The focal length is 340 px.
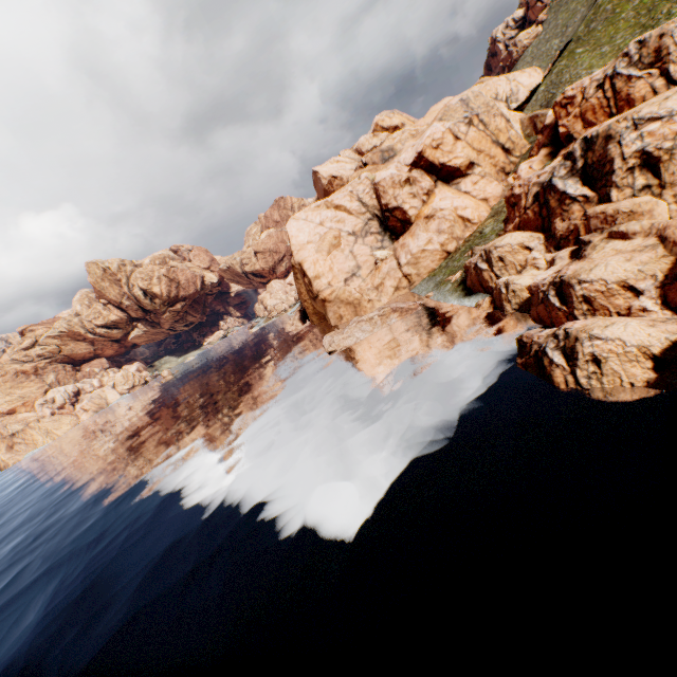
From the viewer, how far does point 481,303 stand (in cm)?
3053

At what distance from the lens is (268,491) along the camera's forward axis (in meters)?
20.4

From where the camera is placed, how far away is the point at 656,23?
53.0m

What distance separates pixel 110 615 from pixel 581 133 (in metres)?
64.7

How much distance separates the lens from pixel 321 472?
19484 mm

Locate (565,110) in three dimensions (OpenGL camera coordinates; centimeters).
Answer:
(3102, 3117, -4628)

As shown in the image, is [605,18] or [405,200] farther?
[605,18]

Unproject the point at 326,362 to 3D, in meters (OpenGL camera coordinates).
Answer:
(-1.40, -2.73, -38.88)

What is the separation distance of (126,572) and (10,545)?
26.6 meters

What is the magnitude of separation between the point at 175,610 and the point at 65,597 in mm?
11343

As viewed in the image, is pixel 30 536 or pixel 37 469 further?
pixel 37 469

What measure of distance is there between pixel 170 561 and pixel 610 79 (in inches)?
2478

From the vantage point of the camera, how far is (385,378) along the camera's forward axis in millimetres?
27016

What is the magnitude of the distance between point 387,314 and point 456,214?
2300 centimetres

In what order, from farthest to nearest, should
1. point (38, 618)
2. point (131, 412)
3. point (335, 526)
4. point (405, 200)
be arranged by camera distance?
1. point (131, 412)
2. point (405, 200)
3. point (38, 618)
4. point (335, 526)

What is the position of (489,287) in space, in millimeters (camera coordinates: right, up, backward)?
(13784, 4691, -30953)

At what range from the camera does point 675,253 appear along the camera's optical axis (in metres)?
16.5

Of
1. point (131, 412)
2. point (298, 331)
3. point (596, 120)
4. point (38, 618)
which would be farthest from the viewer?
point (131, 412)

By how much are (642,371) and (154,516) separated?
30.3m

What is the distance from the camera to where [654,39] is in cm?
3697

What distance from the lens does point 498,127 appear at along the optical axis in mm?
56281

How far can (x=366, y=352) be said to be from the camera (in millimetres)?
34969
